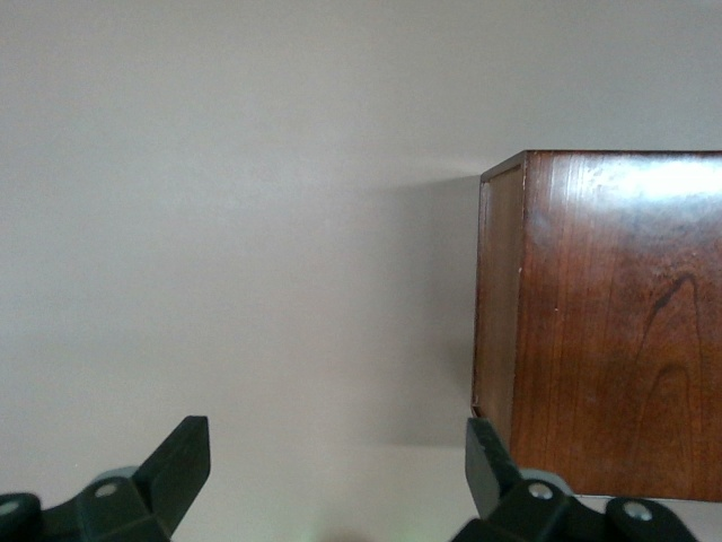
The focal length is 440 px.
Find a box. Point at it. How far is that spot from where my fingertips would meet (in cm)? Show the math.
Where the fingertips would meet: pixel (337, 441), depth ≈ 16.4 cm
Box: pixel (609, 328), depth ≈ 42.1 cm
Ahead = object depth - fingertip depth = 42.1 - 16.4 = 25.7 cm
Right of the fingertips ≈ 24.8 cm
Down from the fingertips ≈ -1.2 cm
Distance = √(ahead² + right² + down²) = √(25.7² + 24.8² + (-1.2)²) = 35.7 cm
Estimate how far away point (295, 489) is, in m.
0.692
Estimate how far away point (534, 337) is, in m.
0.427
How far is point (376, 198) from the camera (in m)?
0.631
